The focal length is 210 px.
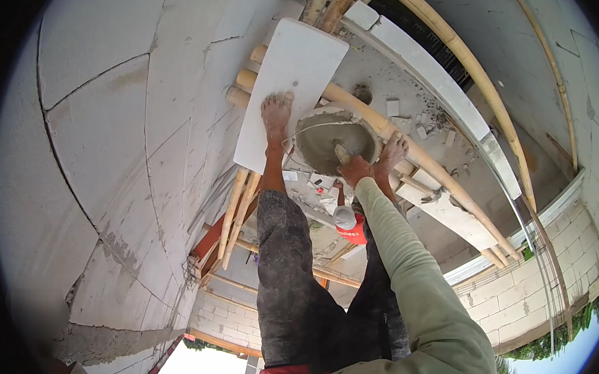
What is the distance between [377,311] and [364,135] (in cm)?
51.1

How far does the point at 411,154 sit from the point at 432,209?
1.195ft

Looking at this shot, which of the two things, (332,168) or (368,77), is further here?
(368,77)

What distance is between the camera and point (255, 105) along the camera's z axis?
62.9cm

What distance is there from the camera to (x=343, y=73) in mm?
2210

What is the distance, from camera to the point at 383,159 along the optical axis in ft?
2.387

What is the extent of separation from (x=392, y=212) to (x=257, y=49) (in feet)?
2.076

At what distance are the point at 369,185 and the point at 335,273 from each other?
5.930 feet

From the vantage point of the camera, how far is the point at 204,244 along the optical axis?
61.49 inches

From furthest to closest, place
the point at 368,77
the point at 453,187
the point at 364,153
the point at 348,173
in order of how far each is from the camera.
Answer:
1. the point at 368,77
2. the point at 453,187
3. the point at 364,153
4. the point at 348,173

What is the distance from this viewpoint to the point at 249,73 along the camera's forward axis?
0.697 meters

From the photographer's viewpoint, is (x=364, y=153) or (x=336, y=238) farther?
(x=336, y=238)

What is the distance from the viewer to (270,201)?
51.3 centimetres

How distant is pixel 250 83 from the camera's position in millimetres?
724

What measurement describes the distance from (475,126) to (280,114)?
2.374 feet

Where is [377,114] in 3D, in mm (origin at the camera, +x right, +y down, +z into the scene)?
(267, -254, 662)

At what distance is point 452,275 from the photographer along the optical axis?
4.879ft

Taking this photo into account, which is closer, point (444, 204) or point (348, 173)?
point (348, 173)

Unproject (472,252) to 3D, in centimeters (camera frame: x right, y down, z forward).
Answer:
(219.7, 85.1, 189.1)

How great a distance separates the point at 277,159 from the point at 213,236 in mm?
1338

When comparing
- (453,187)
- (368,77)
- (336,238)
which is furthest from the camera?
(336,238)

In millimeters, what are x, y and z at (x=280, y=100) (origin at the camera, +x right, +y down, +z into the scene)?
(-60, -261, 593)

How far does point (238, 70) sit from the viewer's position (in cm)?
64.8
